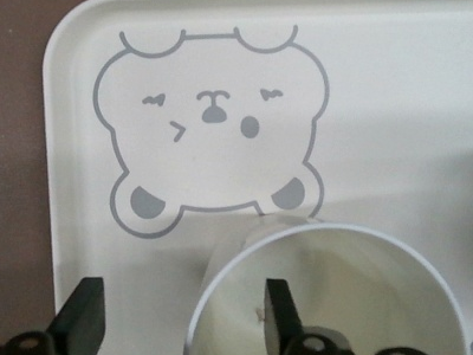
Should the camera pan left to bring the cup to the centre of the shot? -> No.
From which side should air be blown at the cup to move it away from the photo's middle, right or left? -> Left.
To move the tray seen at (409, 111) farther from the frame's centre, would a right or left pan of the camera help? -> Left.
